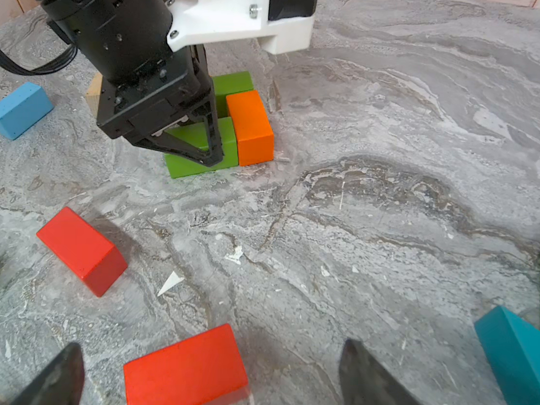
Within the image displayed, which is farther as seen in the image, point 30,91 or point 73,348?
point 30,91

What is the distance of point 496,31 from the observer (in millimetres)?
394

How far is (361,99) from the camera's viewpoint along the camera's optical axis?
33.1cm

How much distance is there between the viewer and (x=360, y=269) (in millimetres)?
232

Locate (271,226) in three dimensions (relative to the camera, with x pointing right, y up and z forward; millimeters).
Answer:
(-1, -16, 249)

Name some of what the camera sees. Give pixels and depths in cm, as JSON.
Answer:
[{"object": "red brick", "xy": [185, 377], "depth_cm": 16.6}, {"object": "blue brick", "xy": [19, 115], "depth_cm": 30.0}]

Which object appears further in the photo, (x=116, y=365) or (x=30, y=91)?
(x=30, y=91)

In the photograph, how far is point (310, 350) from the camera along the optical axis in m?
0.203

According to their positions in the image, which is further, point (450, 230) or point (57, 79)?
point (57, 79)

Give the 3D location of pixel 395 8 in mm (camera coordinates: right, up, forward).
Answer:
(158, 236, 438)

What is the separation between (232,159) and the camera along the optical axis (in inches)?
10.89

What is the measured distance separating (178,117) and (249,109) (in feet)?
0.312

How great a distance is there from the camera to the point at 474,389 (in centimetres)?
19.7

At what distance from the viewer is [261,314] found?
8.38 inches

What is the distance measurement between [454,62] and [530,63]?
64 mm

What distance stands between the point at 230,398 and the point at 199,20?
193mm

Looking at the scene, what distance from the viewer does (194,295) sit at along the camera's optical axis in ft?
0.717

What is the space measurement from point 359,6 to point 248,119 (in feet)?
0.934
